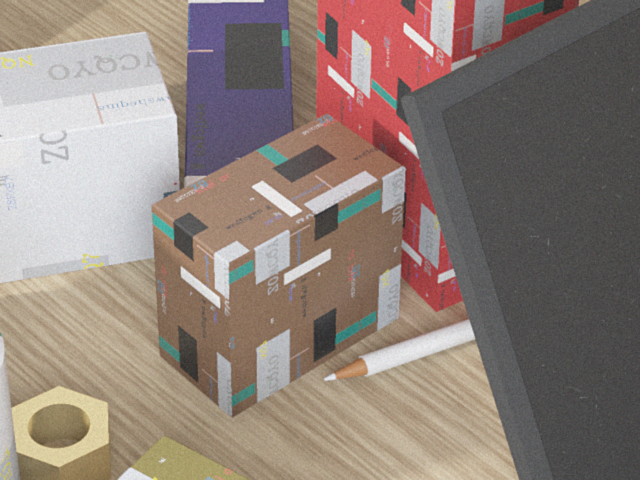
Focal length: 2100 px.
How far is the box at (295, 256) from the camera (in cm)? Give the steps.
Real size ≈ 11.5 cm
Edges: (158, 329), (403, 199)
Size in the image = √((403 − 158)² + (329 − 199)²) = 277 px
Depth = focal length × real size ÷ size in the image = 2100 × 11.5 ÷ 277 = 87.2 cm
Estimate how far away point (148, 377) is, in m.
0.88
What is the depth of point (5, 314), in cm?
90.6
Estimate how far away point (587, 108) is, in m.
0.76
